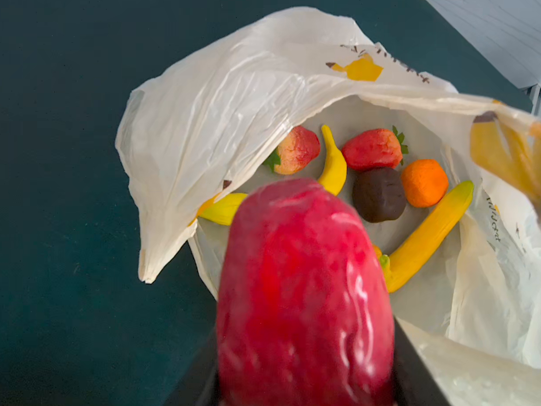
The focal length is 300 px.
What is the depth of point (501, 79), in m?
0.560
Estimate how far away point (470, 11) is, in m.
0.553
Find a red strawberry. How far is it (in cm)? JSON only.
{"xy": [303, 299], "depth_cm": 6.6}
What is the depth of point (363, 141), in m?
0.363
